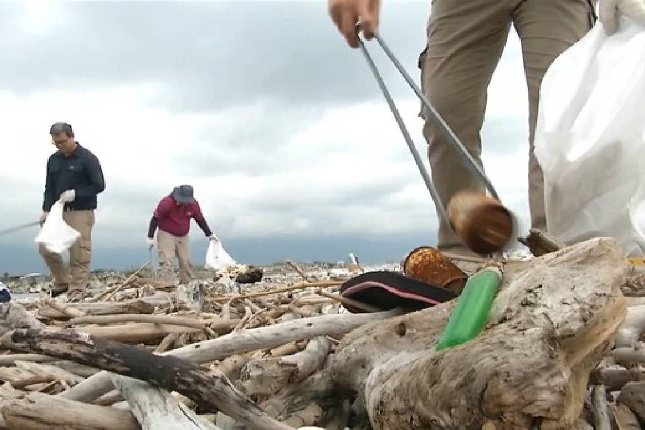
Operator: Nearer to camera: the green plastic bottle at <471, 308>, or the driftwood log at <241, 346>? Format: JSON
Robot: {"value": "green plastic bottle"}
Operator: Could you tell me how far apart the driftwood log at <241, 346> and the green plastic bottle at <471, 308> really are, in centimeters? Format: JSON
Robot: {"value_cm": 47.4}
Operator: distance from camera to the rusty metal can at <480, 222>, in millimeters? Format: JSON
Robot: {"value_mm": 2406}
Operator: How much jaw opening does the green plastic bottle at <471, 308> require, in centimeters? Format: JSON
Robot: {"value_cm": 5.4}
